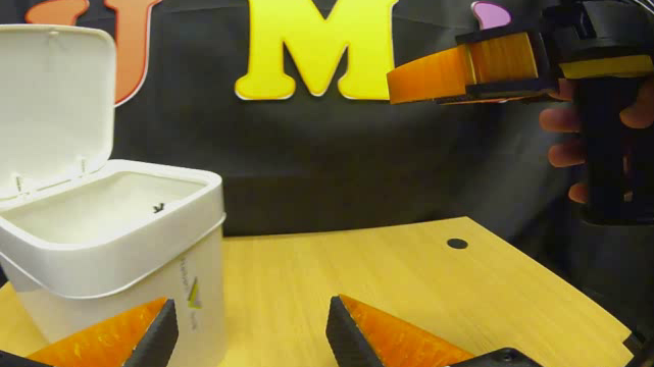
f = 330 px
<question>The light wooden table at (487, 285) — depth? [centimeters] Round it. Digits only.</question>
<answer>57</answer>
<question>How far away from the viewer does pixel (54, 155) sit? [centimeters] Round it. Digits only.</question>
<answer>26</answer>
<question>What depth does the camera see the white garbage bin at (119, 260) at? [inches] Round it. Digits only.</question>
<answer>7</answer>
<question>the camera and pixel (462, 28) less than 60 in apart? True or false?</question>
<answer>True</answer>
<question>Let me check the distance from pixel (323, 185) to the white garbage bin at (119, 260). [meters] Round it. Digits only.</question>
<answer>0.54</answer>
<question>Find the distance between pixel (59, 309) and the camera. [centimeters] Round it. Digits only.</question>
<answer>16</answer>
